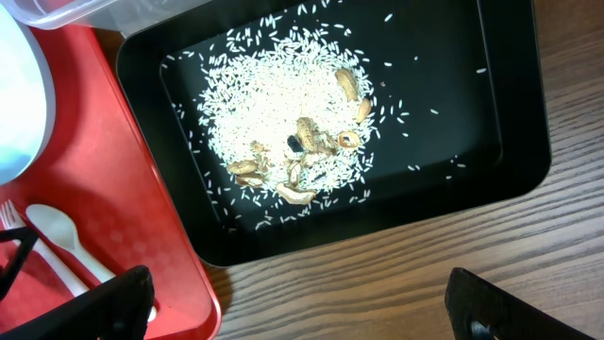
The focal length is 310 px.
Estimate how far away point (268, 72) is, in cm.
24.1
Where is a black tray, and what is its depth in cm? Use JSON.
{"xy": [466, 36], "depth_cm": 22.1}
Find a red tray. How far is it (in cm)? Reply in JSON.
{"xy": [92, 175], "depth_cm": 28.2}
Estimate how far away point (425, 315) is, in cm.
28.8
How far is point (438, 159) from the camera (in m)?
0.246
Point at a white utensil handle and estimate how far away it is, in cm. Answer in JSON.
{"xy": [72, 281], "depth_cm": 30.8}
